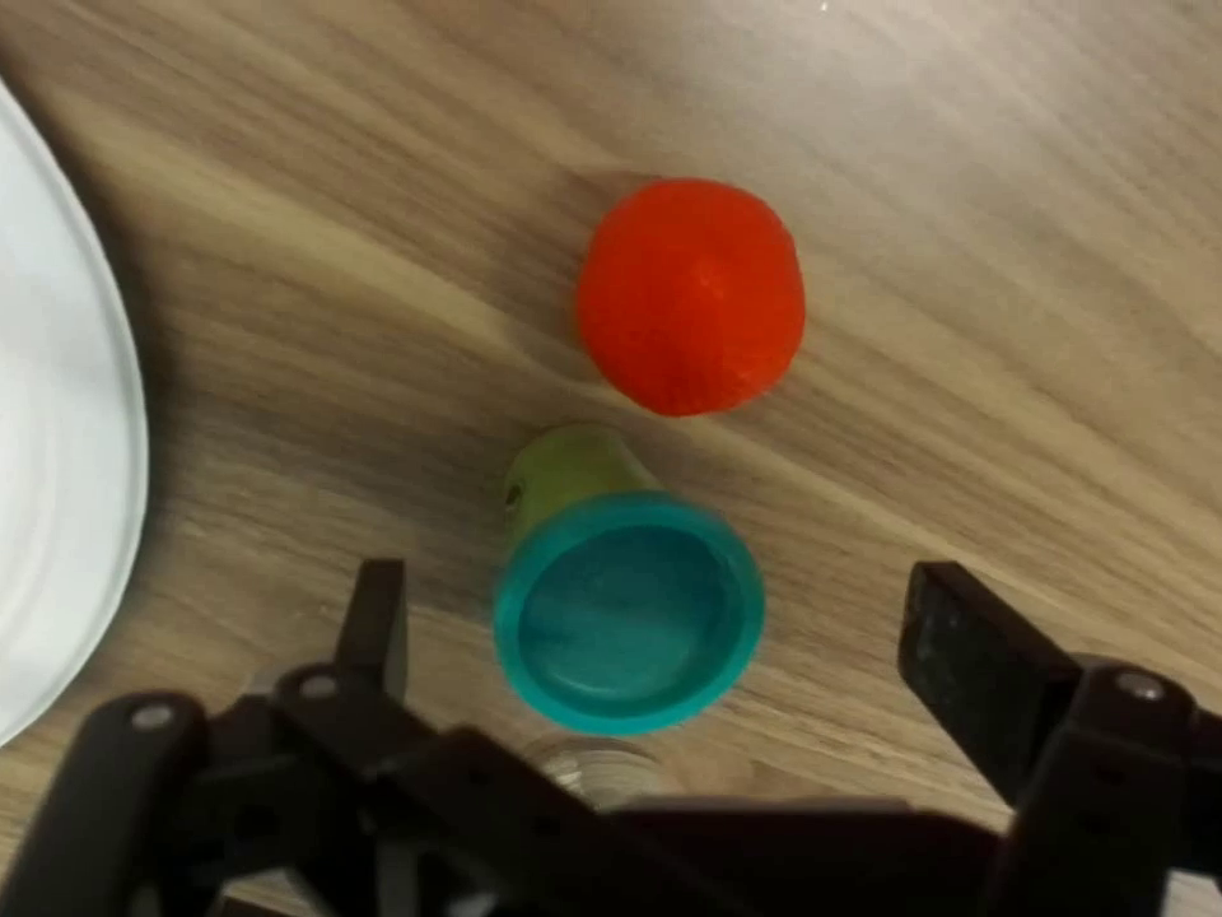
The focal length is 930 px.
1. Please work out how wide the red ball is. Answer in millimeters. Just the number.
41
